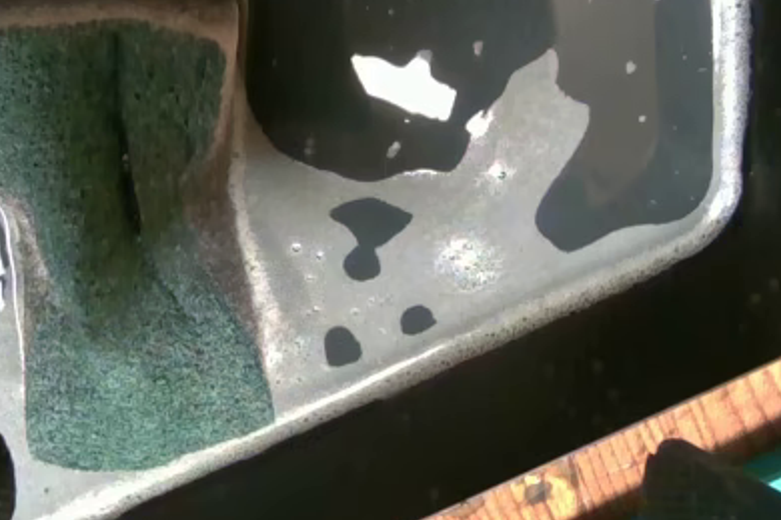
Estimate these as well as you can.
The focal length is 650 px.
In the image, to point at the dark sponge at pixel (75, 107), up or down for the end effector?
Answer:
Up.
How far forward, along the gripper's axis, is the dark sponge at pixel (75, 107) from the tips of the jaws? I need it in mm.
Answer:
22 mm.
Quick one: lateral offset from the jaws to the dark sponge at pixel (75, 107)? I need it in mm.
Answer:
Left by 36 mm.
